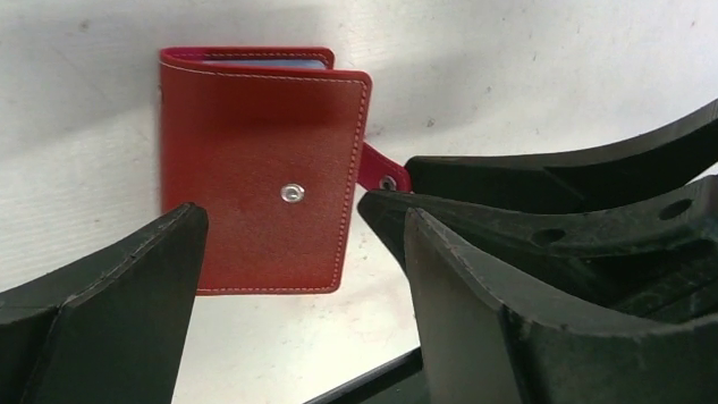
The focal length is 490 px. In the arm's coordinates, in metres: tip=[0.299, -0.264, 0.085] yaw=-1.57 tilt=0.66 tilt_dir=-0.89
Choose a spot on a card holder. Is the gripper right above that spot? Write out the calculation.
Card holder: at (263, 120)
Spot straight below the gripper: (241, 153)
Offset right in the picture: about 0.009 m
Offset up in the picture: about 0.012 m
Picture right, in the arm's axes = (cos(yaw), sin(yaw)) = (cos(-1.57), sin(-1.57)) = (0.001, -1.000)
Picture up, in the arm's axes = (-sin(yaw), cos(yaw)) = (1.000, 0.001)
Move = offset right * picture right + offset up * picture up = 0.009 * (0.001, -1.000) + 0.012 * (1.000, 0.001) = (0.012, -0.009) m
Target = tip + move = (0.299, -0.264) + (0.012, -0.009) = (0.311, -0.273) m
Length of the move = sqrt(0.012^2 + (-0.009)^2) = 0.015 m
Lined up (within 0.02 m)? 0.015 < 0.02, so yes
